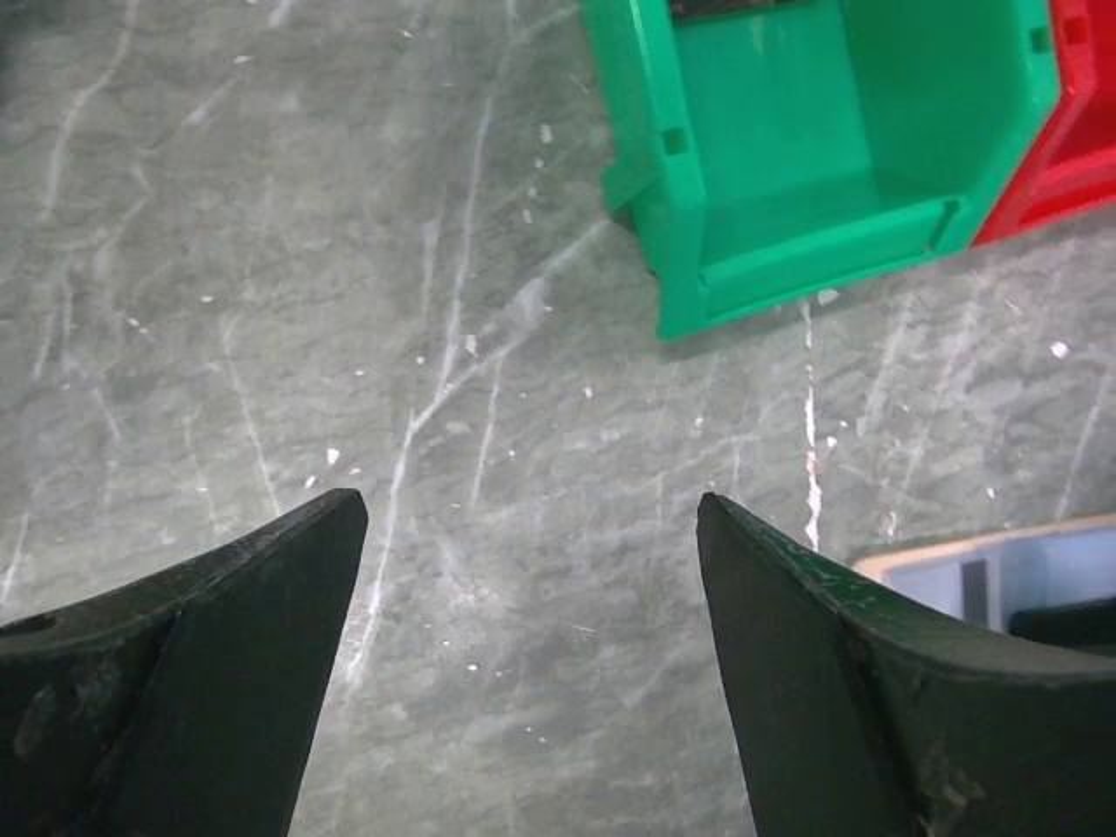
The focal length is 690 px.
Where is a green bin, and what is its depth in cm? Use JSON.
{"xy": [811, 147], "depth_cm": 26.6}
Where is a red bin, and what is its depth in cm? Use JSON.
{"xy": [1068, 175], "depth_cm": 23.6}
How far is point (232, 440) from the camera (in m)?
0.253
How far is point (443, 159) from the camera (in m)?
0.250
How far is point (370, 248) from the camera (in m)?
0.250
